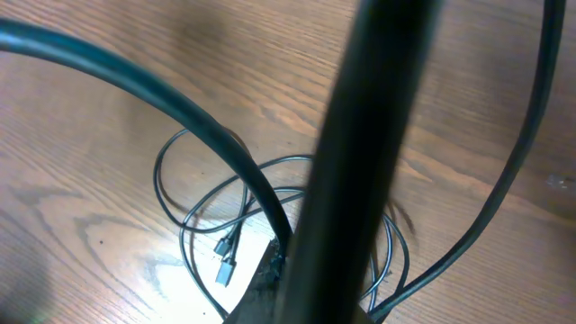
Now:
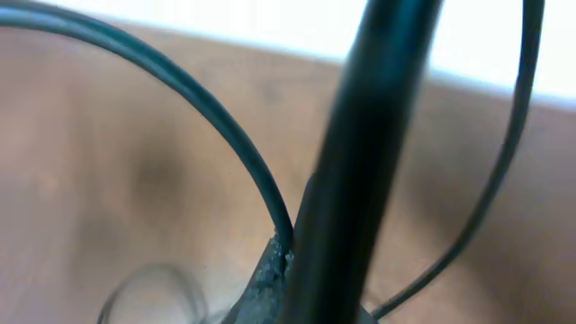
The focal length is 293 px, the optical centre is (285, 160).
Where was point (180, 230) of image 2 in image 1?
[233, 63]
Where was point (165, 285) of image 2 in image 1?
[223, 114]
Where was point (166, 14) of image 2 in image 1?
out of view
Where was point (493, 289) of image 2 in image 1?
[565, 120]
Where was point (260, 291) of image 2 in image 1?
on the gripper
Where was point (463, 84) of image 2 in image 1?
out of view
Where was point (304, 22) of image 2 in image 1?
out of view
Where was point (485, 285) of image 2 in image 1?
[556, 116]
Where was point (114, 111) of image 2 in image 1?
out of view
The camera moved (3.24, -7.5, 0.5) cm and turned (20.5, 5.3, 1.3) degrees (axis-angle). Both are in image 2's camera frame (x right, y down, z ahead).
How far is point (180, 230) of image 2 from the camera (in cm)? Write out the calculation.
Same point in image 1: (233, 63)
Lens distortion: small
With the camera's turn undone = (233, 63) rotated by (-20.5, -5.3, -1.3) degrees = (207, 172)
Shift in y = 172 - 230 = -58 px
Pixels from centre = 172 - 160 = 12 px
Depth = (focal length * move down - pixels from centre * move ahead) / shift = (293 * (-7.5) - 12 * 0.5) / (-58) = (-2197.5 - 6) / (-58) = -2203.5 / (-58) = 38.0 cm
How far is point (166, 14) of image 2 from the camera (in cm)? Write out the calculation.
Same point in image 1: out of view, so can't triangulate
Depth by eye ≈ 48.3 cm
